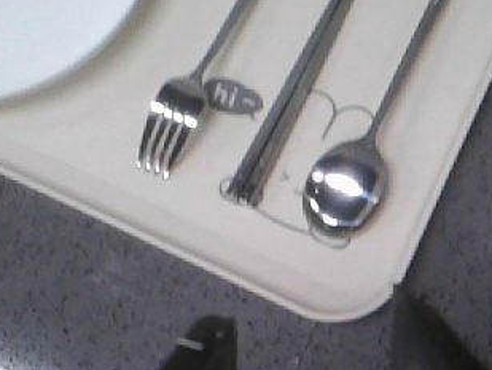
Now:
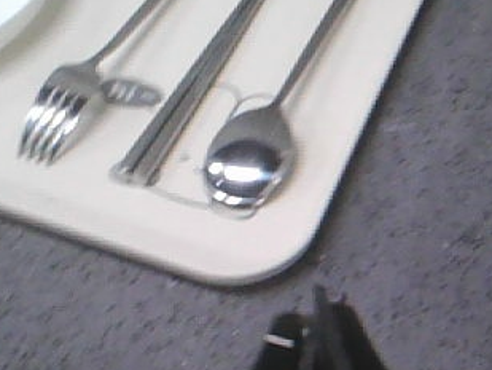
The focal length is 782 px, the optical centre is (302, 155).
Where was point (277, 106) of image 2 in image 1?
[372, 132]
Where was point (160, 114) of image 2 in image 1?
[261, 131]
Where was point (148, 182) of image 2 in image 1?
[254, 202]
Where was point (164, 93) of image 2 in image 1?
[264, 101]
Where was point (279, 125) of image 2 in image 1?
[372, 151]
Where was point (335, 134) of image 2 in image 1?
[426, 155]
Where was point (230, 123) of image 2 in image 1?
[327, 146]
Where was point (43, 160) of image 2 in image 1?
[160, 171]
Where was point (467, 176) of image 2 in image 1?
out of view
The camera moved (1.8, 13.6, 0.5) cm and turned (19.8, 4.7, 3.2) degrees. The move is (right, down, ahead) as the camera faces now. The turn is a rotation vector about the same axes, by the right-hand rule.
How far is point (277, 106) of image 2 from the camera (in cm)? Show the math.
Match in image 1: (372, 132)
Lens distortion: small
Without the rotation = (372, 132) rotated by (-19.8, -4.7, -3.2) degrees = (315, 408)
Parallax in y = 408 - 106 = 302 px
Pixels from centre = 408 - 155 = 253 px
Depth = (focal length * move down - pixels from centre * move ahead) / parallax = (782 * 13.6 - 253 * 0.5) / 302 = (10635.2 - 126.5) / 302 = 10508.7 / 302 = 34.8 cm
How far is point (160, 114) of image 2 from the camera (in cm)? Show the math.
Match in image 1: (261, 131)
Lens distortion: small
Without the rotation = (261, 131) rotated by (-19.8, -4.7, -3.2) degrees = (198, 415)
Parallax in y = 415 - 114 = 301 px
Pixels from centre = 415 - 155 = 260 px
Depth = (focal length * move down - pixels from centre * move ahead) / parallax = (782 * 13.6 - 260 * 0.5) / 301 = (10635.2 - 130) / 301 = 10505.2 / 301 = 34.9 cm
